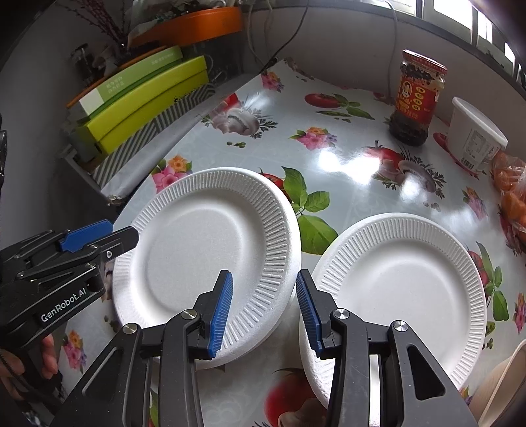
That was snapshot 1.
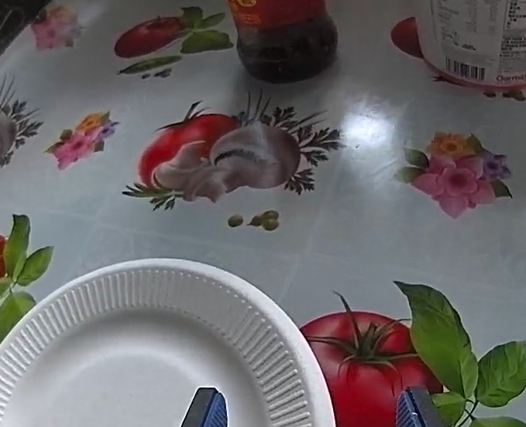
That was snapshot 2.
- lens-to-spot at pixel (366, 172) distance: 23.6 cm
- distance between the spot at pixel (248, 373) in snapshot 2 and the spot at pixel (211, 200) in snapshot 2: 10.3 cm
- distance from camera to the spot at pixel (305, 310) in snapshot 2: 19.5 cm
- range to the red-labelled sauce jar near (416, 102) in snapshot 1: 16.7 cm
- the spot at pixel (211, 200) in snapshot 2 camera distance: 24.9 cm
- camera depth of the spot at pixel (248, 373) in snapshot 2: 17.3 cm
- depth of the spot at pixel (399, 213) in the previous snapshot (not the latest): 14.9 cm
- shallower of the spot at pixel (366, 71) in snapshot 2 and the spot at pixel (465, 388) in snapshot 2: the spot at pixel (465, 388) in snapshot 2
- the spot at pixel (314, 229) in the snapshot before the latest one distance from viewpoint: 16.8 cm
